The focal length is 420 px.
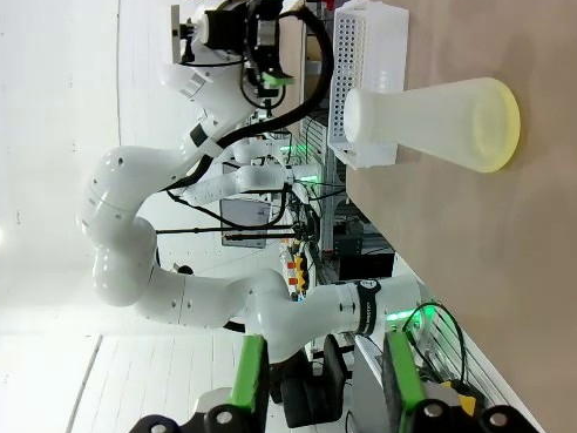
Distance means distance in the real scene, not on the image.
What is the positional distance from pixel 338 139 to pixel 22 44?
4.72m

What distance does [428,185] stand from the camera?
0.60 meters

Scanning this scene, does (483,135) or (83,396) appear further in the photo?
(83,396)

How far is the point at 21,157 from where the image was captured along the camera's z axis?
4.22 m

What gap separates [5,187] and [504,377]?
5290 millimetres

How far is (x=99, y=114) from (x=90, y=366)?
2.72 meters

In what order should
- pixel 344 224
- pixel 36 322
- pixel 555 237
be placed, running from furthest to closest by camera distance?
pixel 36 322 → pixel 344 224 → pixel 555 237

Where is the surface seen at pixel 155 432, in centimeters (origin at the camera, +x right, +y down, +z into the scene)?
(-3.5, 5.4, 9.5)

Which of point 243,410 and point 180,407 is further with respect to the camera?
point 180,407

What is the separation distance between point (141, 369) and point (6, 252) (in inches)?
106.90

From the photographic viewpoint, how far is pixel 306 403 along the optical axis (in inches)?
106.74

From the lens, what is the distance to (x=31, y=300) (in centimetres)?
390.4

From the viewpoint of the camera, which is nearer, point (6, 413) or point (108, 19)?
point (6, 413)

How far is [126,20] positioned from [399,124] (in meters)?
4.78

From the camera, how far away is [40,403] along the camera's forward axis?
2674 millimetres

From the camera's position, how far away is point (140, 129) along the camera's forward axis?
4.55 meters

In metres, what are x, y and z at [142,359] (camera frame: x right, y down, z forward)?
(-1.235, 1.175, 3.270)

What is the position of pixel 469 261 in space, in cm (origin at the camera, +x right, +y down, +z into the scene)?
(22.4, 5.3, 49.0)

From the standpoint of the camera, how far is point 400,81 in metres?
0.67

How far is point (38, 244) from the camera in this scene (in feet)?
14.80

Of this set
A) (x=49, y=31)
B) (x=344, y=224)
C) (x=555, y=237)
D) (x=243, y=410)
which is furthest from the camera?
(x=49, y=31)

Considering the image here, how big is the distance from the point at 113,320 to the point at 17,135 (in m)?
2.46

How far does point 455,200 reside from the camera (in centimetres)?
52.1
